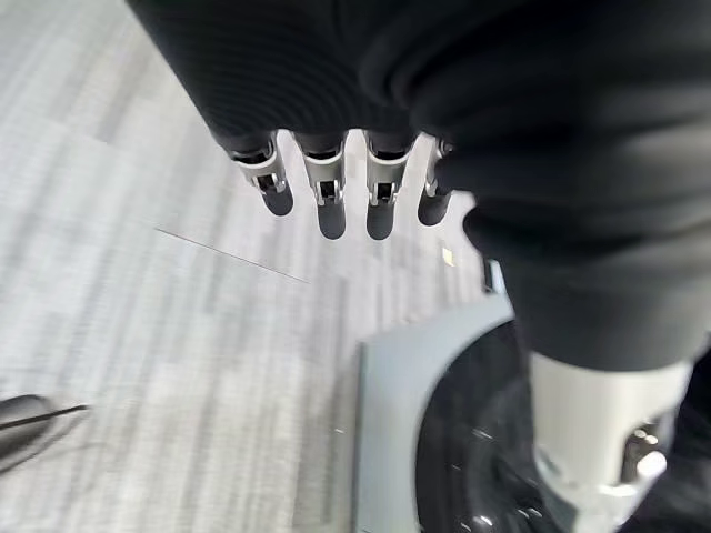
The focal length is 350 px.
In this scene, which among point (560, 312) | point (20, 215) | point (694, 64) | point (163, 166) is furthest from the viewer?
point (163, 166)

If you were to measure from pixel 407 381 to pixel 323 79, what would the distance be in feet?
2.070

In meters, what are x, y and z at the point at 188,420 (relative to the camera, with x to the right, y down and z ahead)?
(-0.272, 0.208, 0.542)

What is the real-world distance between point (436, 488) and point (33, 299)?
0.632 metres

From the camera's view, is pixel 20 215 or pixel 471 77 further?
pixel 20 215

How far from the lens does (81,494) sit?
1.484 ft

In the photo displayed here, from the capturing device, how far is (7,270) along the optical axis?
18.09 inches

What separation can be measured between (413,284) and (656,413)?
0.836 meters

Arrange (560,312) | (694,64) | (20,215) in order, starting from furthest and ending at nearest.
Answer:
(20,215) > (560,312) > (694,64)

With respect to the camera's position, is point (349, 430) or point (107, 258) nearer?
point (107, 258)

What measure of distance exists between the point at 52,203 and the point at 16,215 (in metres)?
0.046

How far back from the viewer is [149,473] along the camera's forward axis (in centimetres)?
49.9

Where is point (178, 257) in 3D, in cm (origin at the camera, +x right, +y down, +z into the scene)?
(-31.3, -5.1, 59.1)

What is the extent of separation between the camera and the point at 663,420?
0.323 feet

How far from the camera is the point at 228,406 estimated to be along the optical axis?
1.900 feet

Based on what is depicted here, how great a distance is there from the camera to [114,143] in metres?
0.574

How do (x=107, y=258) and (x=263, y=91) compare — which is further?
(x=107, y=258)

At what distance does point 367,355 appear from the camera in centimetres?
77.4

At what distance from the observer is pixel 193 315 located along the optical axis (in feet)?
1.911

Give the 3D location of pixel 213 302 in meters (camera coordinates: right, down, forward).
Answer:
(-0.260, 0.027, 0.607)

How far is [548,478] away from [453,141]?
0.429ft

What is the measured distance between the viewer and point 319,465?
25.49 inches

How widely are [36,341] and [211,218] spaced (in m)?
0.311
